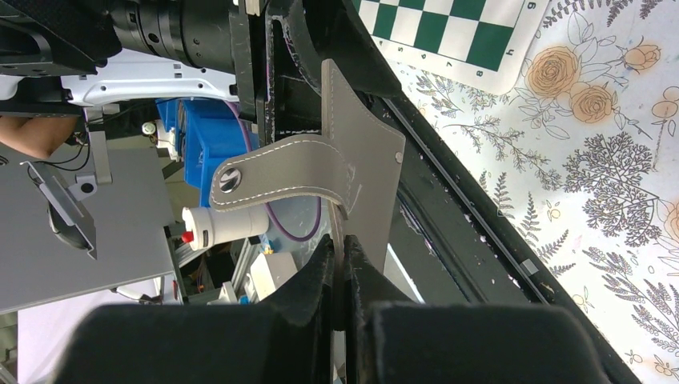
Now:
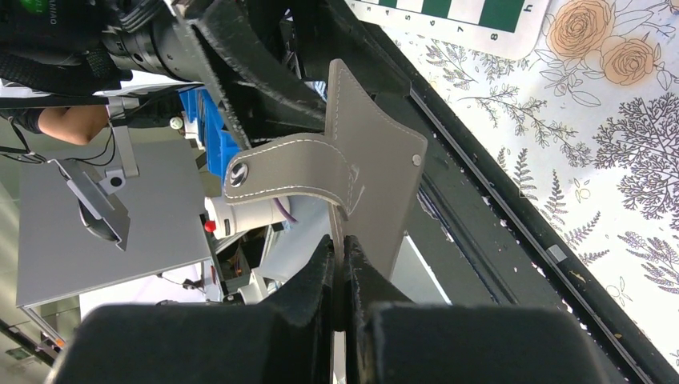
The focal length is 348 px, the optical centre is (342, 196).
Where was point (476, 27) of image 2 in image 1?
[464, 64]
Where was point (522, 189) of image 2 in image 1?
[501, 208]
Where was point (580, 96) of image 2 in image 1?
[552, 130]
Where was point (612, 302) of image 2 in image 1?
[578, 310]
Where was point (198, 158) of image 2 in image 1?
[165, 167]
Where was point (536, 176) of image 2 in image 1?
[514, 197]
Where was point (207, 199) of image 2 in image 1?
[186, 209]
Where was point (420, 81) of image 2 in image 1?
[409, 107]
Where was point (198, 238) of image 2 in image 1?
[161, 251]
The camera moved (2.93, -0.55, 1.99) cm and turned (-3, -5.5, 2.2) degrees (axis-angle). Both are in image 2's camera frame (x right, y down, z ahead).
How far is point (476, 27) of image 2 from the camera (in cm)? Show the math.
Match in image 1: (464, 64)
Lens distortion: small
Corrected for the turn = (464, 64) rotated by (3, 5.5, -2.2) degrees = (500, 31)
Shift in x = 500 - 476 = 24 px
Pixels from centre = 500 - 342 = 158 px
Depth = (focal length * move right - pixels from centre * move ahead) / shift = (348 * 2.93 - 158 * 1.99) / 24 = (1019.64 - 314.42) / 24 = 705.22 / 24 = 29.4 cm
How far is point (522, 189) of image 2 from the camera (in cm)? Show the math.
Match in image 1: (501, 208)
Lens distortion: small
Corrected for the turn = (501, 208) rotated by (3, 5.5, -2.2) degrees = (543, 183)
Shift in x = 543 - 522 = 21 px
Pixels from centre = 543 - 342 = 201 px
Depth = (focal length * move right - pixels from centre * move ahead) / shift = (348 * 2.93 - 201 * 1.99) / 21 = (1019.64 - 399.99) / 21 = 619.65 / 21 = 29.5 cm
